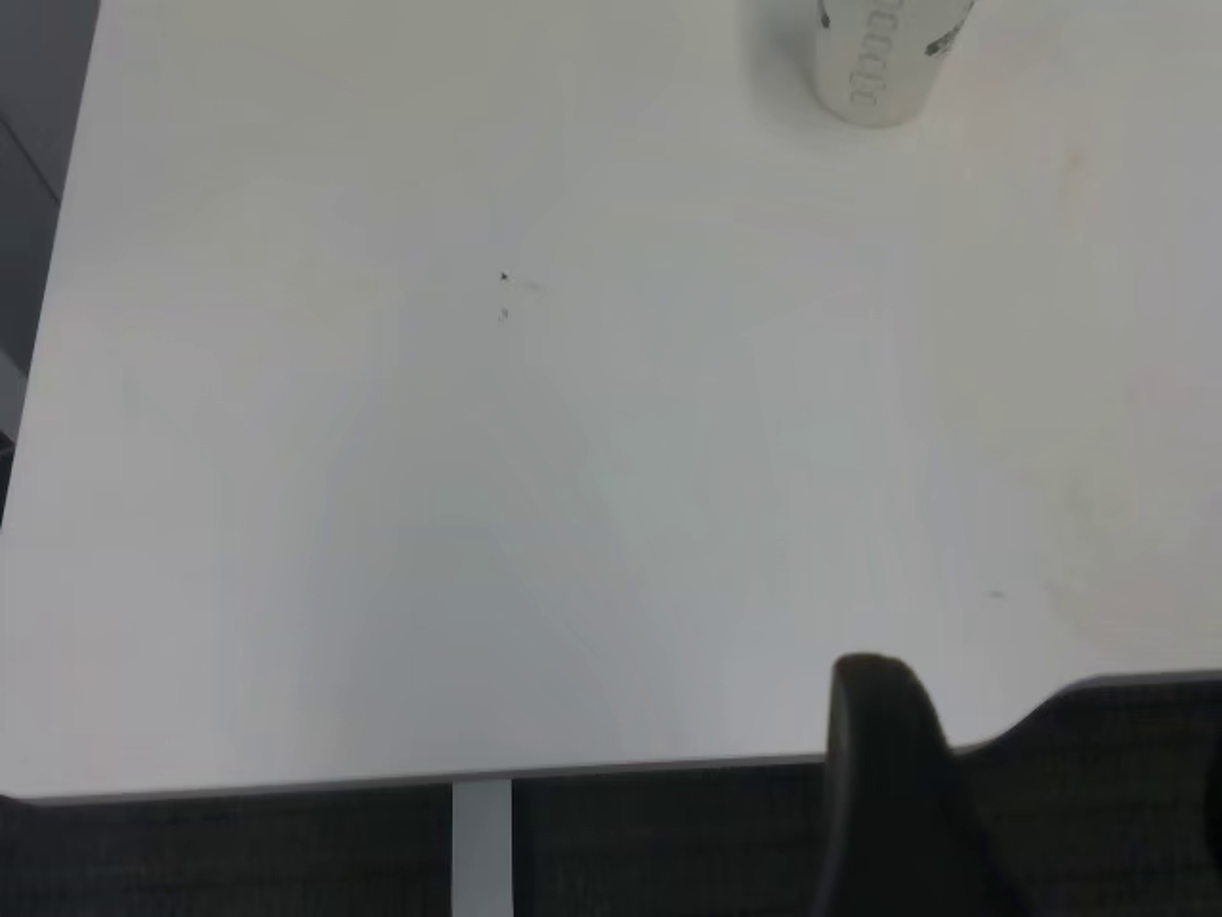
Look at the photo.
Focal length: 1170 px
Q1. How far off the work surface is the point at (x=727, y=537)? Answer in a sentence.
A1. It's 0mm up.

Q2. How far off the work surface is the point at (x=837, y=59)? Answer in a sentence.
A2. It's 42mm up.

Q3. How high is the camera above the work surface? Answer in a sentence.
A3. The camera is at 463mm.

